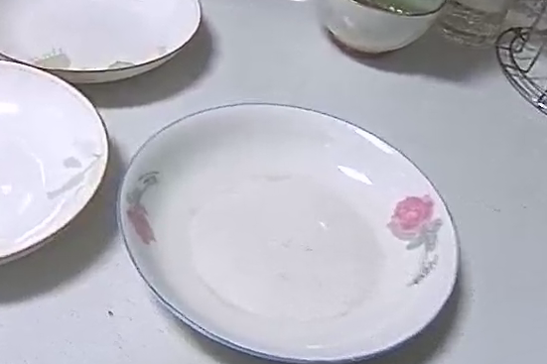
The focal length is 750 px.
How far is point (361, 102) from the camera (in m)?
0.58
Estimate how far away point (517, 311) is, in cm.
44.9
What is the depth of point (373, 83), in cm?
59.6
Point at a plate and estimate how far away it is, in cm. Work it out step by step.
Location: (282, 231)
Opposite edges: (121, 187), (454, 282)
Size in pixels = √((454 - 121)² + (282 - 187)²) = 346 px
Actual size ≈ 19.9 cm
Depth = focal length × actual size / size in pixels = 750 × 19.9 / 346 = 43.1 cm
